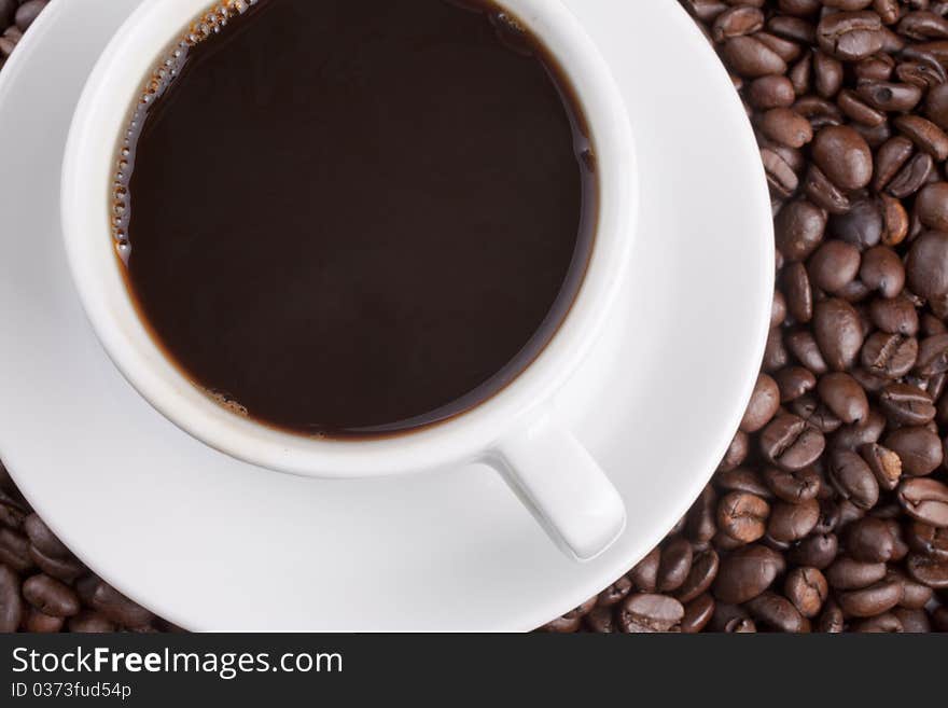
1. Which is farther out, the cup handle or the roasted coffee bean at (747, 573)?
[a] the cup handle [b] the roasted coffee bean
[b]
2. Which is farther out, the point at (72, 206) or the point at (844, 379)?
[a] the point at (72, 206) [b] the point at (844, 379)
[b]
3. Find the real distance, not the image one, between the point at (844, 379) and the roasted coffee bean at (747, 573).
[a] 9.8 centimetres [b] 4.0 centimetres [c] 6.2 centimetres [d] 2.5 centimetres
[b]
